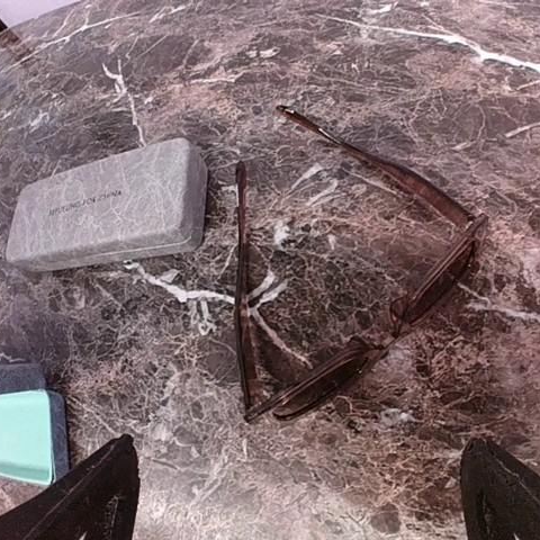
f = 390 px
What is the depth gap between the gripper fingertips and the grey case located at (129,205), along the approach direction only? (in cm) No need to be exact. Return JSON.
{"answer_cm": 15}

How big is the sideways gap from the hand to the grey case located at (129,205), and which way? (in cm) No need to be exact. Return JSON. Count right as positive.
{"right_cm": -10}

